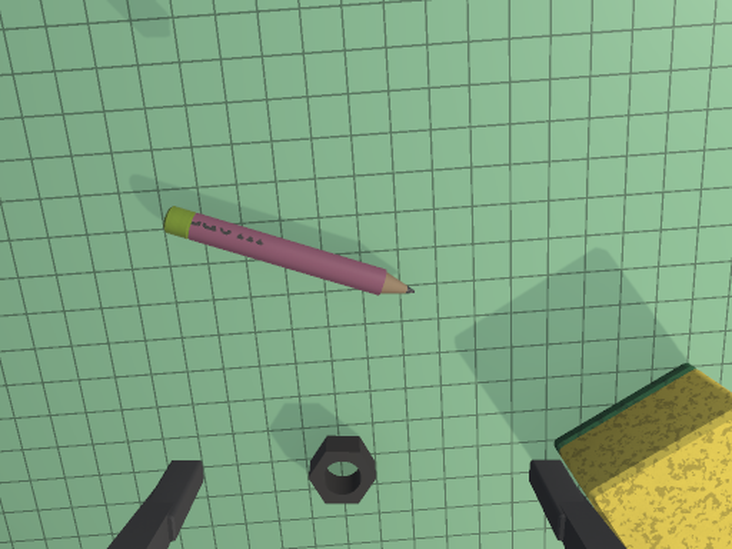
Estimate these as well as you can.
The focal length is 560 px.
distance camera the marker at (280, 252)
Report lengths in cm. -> ~21.9 cm
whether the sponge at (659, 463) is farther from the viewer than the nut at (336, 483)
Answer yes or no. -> no
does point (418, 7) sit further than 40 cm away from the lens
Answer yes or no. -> no
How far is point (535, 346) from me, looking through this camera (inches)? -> ~9.6 in
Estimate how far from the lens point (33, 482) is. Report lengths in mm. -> ~254 mm
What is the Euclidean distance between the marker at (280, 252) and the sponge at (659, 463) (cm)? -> ~16.7 cm
